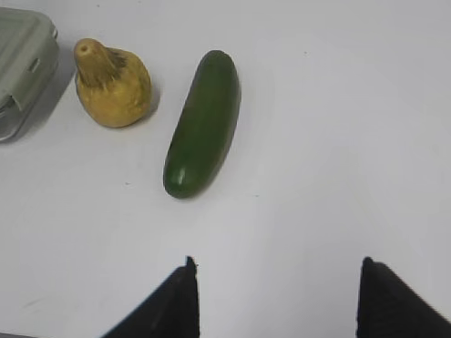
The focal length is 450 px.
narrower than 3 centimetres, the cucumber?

no

